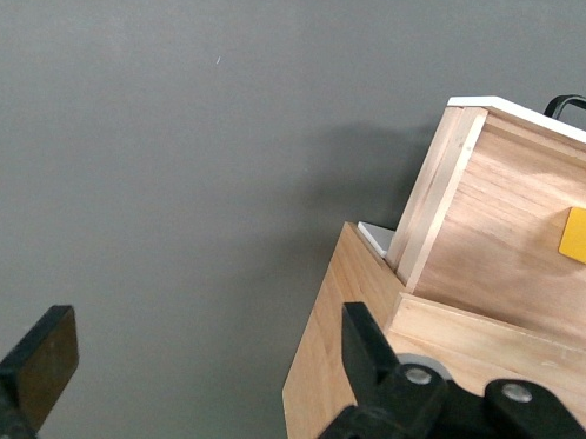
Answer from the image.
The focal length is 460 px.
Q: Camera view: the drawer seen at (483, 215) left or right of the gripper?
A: right
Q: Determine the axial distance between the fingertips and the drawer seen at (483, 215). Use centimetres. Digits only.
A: 31
